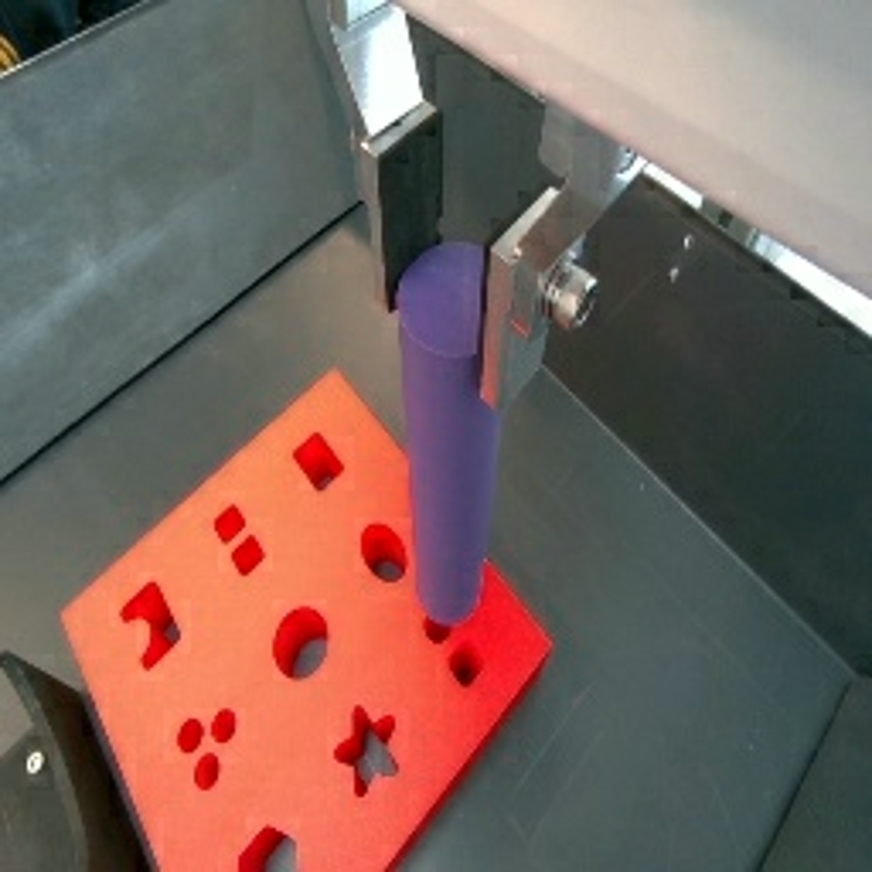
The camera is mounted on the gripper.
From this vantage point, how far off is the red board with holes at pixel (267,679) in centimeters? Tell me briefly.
33.0 centimeters from the camera.

